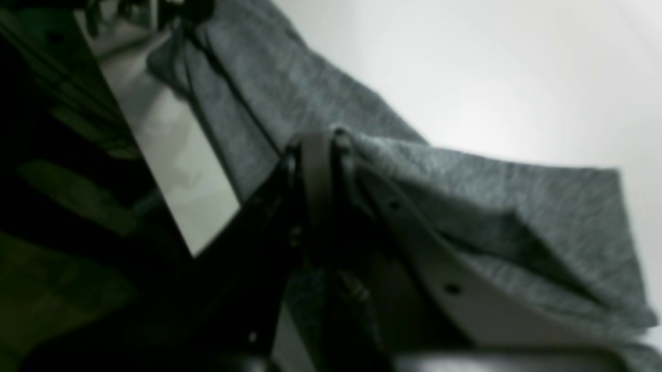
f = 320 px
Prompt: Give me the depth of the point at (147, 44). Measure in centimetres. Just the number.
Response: 32.7

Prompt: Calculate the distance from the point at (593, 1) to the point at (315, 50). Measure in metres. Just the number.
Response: 0.254

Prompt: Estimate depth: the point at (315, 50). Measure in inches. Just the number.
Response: 11.5

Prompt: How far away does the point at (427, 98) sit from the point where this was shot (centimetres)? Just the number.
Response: 26.0

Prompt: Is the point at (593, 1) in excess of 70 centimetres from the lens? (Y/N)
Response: N

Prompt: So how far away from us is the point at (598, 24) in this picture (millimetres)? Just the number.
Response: 269

